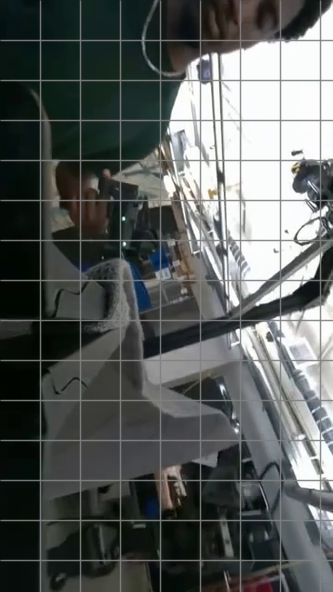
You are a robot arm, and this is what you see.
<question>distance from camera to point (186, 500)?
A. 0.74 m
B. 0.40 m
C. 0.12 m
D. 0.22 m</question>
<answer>B</answer>
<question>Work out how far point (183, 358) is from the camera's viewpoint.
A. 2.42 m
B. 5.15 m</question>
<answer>B</answer>
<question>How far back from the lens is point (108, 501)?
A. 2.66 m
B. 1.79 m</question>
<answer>A</answer>
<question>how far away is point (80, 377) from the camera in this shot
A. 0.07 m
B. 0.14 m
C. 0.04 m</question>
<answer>A</answer>
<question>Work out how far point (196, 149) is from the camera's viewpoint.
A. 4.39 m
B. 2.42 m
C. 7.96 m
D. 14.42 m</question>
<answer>A</answer>
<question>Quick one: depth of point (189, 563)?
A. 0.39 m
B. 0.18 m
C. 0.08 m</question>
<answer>A</answer>
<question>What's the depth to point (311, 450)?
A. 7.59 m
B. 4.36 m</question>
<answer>B</answer>
